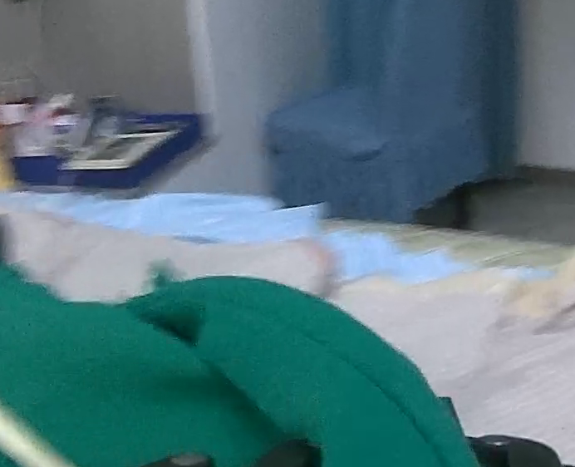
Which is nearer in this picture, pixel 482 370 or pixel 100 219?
pixel 482 370

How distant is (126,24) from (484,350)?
121.3cm

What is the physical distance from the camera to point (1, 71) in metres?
1.31

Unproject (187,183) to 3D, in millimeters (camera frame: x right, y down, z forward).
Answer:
(-210, -105, 1268)

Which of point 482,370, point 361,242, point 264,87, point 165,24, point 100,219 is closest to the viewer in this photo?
point 482,370

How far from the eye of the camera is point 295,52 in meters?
1.75

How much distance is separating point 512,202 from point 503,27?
0.56 metres

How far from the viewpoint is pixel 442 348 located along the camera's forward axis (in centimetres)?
35.8

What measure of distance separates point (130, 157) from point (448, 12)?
0.73m

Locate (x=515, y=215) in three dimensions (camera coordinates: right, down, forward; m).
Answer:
(0.689, -0.060, 1.776)

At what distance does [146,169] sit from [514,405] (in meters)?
0.94

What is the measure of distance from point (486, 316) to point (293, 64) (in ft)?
4.82

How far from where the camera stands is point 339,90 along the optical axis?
1.83 m

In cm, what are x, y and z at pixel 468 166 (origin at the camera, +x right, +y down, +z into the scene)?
(45.5, -17.4, 151.1)

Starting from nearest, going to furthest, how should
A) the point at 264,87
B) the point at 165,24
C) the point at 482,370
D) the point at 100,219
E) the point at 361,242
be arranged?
the point at 482,370 → the point at 361,242 → the point at 100,219 → the point at 165,24 → the point at 264,87

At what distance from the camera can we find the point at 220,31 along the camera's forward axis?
1.34 metres

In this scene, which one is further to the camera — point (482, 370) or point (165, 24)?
point (165, 24)

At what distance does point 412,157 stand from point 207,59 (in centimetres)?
50.7

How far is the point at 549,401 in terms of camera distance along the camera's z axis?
0.942 feet

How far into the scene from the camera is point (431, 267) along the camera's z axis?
50.2 cm

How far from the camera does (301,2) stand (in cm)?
174.4

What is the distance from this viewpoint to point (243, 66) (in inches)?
57.59
